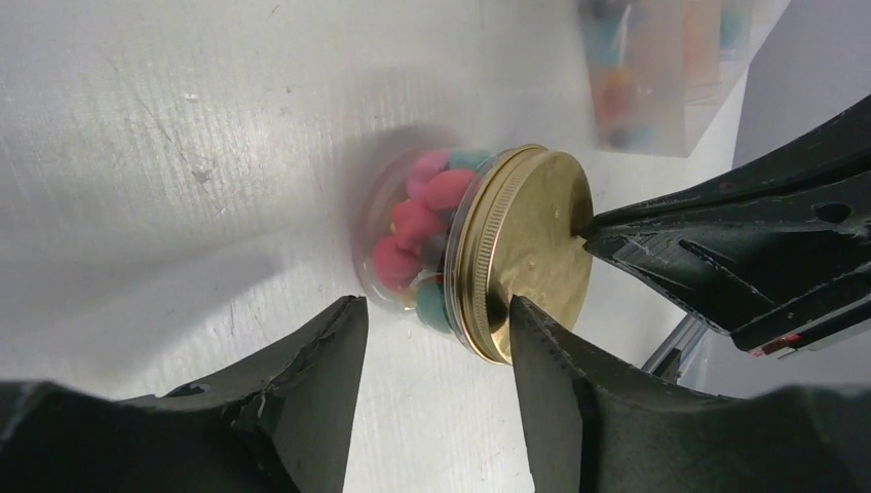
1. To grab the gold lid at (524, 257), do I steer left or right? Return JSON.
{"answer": "right"}
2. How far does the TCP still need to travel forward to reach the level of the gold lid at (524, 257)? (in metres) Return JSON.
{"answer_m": 0.019}
